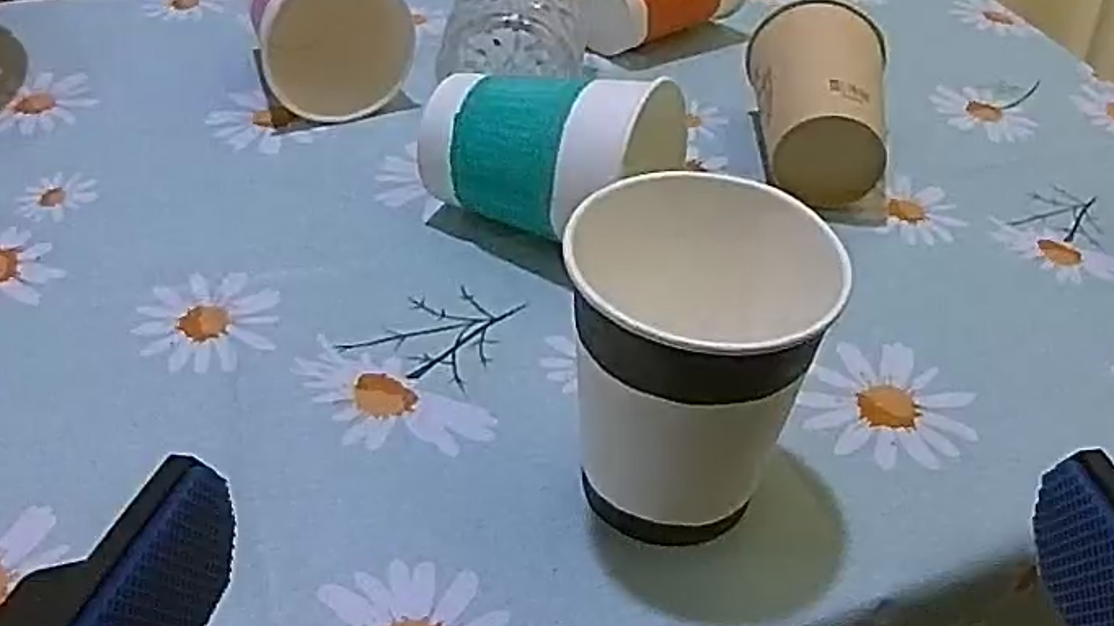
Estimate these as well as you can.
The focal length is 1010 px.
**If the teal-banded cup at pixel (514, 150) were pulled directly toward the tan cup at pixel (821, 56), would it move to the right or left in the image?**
Right

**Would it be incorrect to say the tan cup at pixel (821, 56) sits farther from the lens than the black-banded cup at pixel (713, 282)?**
No

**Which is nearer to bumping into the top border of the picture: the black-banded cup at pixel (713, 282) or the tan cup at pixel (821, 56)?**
The tan cup

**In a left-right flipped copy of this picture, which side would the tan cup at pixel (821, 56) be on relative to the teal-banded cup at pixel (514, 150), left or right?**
Left

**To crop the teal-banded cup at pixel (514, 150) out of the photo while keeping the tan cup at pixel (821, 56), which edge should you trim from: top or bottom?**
Bottom

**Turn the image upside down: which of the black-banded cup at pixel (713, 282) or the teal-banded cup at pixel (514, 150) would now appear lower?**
The teal-banded cup

